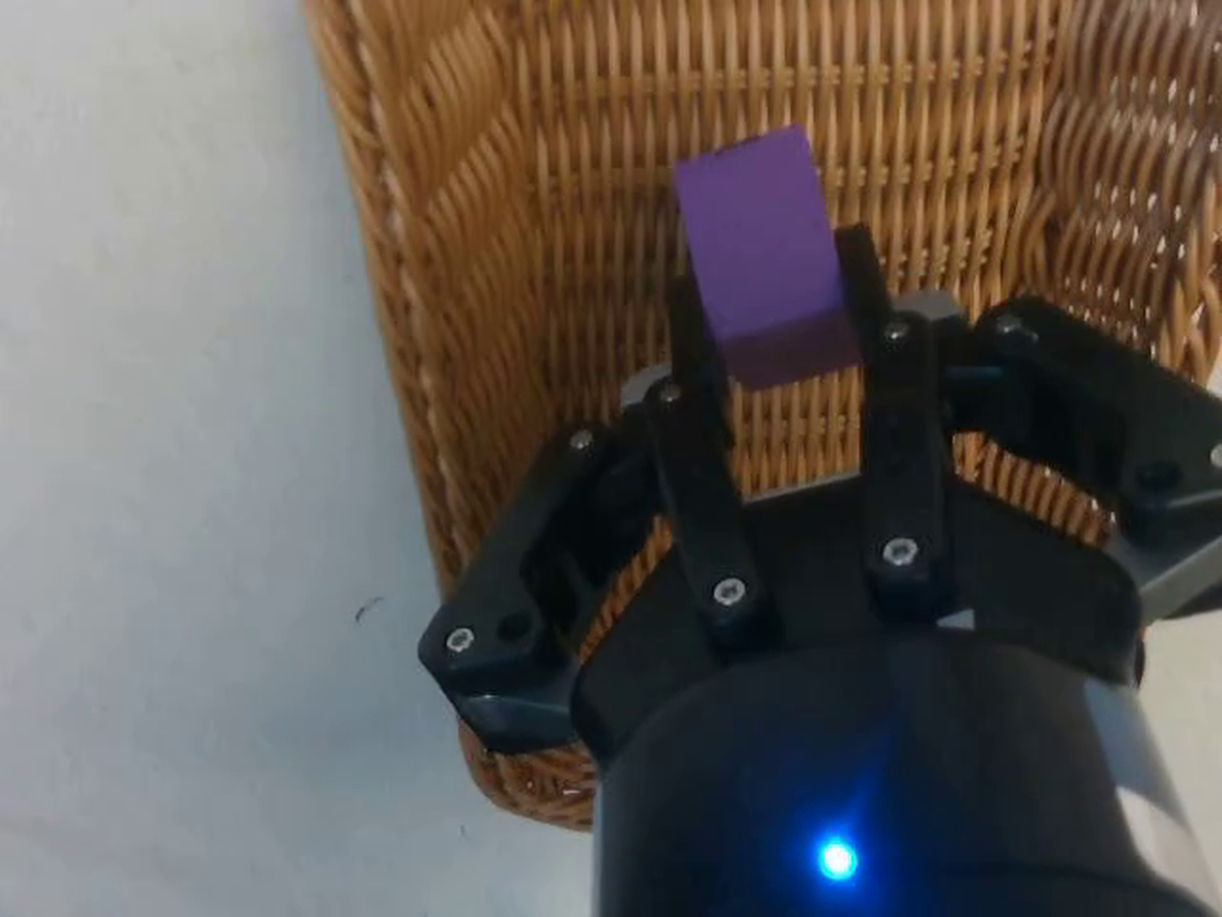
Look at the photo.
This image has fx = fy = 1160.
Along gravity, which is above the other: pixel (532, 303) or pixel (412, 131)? pixel (412, 131)
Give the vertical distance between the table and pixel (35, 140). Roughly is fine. roughly 0 cm
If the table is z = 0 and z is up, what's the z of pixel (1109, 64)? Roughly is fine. roughly 2 cm
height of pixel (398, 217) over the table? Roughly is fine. roughly 7 cm
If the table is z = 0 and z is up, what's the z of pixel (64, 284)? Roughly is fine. roughly 0 cm
